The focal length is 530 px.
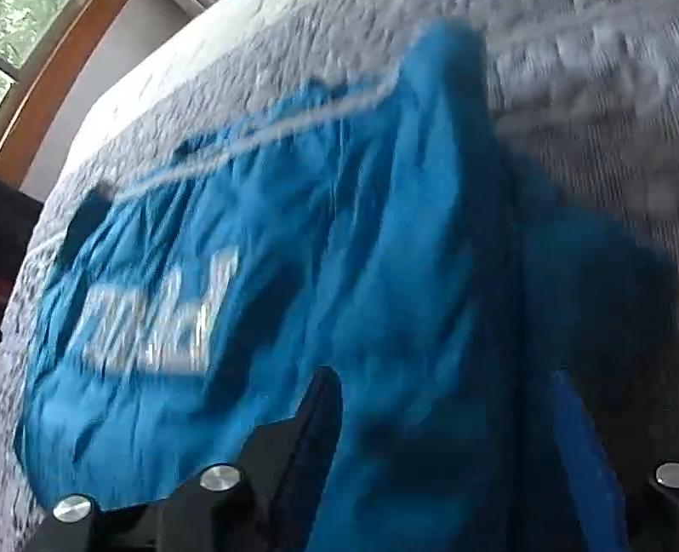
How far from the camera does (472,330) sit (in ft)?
0.436

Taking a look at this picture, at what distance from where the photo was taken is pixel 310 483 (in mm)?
94

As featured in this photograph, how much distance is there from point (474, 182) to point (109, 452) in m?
0.208

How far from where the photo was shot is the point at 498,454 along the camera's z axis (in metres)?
0.122

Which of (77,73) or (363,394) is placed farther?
(77,73)

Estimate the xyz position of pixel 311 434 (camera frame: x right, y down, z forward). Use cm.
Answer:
(-0.6, 3.1, 9.9)

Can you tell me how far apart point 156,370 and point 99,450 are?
0.057 metres

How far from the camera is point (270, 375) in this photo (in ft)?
0.597

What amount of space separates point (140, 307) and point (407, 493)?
0.672ft

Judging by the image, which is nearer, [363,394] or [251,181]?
[363,394]

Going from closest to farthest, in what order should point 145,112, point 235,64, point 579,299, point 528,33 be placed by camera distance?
point 579,299 → point 528,33 → point 235,64 → point 145,112

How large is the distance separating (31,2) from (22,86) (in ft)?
1.254

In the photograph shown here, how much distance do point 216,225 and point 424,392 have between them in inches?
5.94

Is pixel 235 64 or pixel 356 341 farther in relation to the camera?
pixel 235 64

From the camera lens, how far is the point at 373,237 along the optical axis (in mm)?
169

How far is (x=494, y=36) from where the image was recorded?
0.804 ft

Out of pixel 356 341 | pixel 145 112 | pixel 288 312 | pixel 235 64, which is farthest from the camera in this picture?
pixel 145 112

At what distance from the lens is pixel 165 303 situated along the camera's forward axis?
0.834ft

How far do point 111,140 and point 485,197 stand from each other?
0.699 metres

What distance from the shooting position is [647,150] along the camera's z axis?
167 mm

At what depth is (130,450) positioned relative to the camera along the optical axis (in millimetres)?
216

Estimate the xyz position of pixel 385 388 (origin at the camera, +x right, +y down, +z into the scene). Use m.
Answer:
(0.012, 0.031, 0.143)

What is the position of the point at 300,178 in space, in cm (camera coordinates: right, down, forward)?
(-1.7, -4.0, 21.5)
